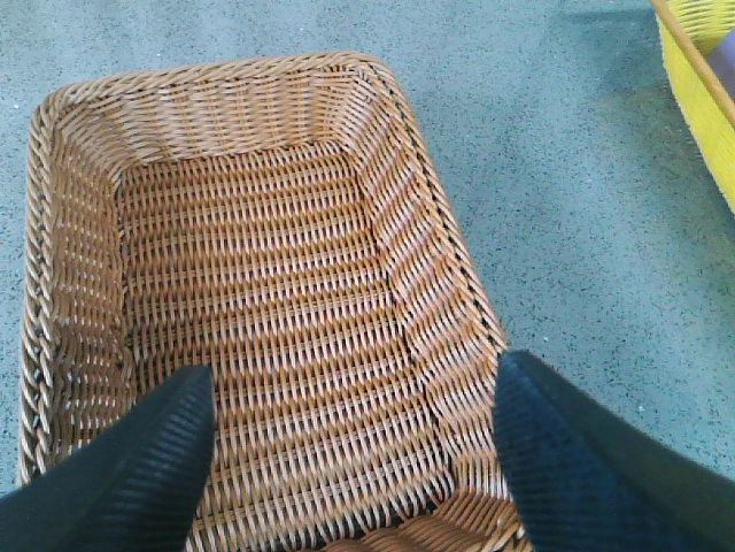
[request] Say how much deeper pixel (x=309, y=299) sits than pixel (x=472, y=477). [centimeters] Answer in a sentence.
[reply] Compared with pixel (x=472, y=477), pixel (x=309, y=299) is farther from the lens by 6.3 centimetres.
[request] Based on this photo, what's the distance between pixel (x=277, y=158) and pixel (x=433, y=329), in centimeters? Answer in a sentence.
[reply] The actual distance between pixel (x=277, y=158) and pixel (x=433, y=329) is close to 18.1 centimetres.
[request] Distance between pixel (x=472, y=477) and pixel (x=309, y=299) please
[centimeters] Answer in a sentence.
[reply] The vector from pixel (x=472, y=477) to pixel (x=309, y=299) has a length of 14.6 centimetres.
